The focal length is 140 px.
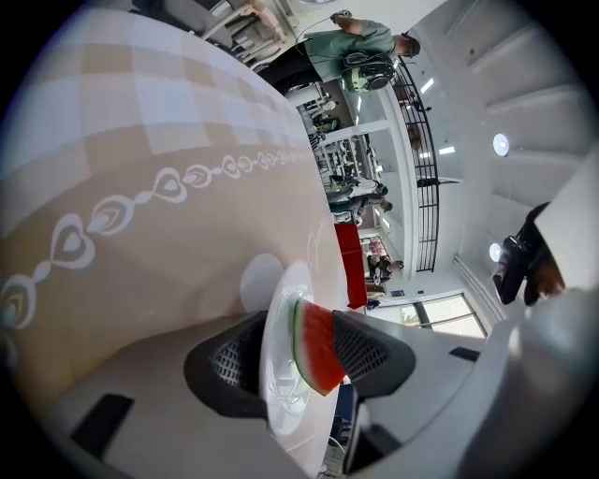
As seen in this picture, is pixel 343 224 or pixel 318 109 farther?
pixel 318 109

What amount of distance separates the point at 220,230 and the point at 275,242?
6.2cm

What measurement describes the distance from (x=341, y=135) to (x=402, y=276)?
5.091 m

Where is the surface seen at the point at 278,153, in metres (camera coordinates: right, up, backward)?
(-0.031, 0.113, -0.167)

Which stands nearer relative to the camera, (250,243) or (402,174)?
(250,243)

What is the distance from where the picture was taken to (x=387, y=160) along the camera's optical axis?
397.0cm

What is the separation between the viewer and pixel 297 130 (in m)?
0.260

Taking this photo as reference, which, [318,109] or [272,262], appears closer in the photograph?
[272,262]

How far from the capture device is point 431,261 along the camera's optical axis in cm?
393.7

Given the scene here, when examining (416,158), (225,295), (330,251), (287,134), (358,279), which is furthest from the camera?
(416,158)

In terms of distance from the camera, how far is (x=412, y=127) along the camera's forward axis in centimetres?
287.7

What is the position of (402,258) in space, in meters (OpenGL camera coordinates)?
(3.583, -0.680, -4.334)

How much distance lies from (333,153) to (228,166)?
16.963 ft

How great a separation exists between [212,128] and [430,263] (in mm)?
6181

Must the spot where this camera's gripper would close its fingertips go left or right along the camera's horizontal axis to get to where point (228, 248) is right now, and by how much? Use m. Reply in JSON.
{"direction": "left", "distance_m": 0.055}

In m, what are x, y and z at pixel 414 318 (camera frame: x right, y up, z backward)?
(3.301, -2.331, -3.147)

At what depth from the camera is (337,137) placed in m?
3.367

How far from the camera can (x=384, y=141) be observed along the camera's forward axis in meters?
3.641

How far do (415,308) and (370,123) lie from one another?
18.396 ft

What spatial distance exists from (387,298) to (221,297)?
499.8cm

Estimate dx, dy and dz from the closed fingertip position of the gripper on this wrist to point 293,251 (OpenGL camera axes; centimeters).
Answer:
(-1.8, 3.9, -5.7)

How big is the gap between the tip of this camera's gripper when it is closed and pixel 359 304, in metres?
1.559

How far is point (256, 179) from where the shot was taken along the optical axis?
0.120 metres

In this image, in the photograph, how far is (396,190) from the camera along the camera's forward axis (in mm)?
3933

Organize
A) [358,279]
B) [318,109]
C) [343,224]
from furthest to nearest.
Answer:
1. [318,109]
2. [343,224]
3. [358,279]

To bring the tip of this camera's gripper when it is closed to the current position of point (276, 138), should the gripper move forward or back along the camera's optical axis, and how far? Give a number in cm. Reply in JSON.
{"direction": "forward", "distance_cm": 5.8}

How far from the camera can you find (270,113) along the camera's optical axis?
0.524 feet
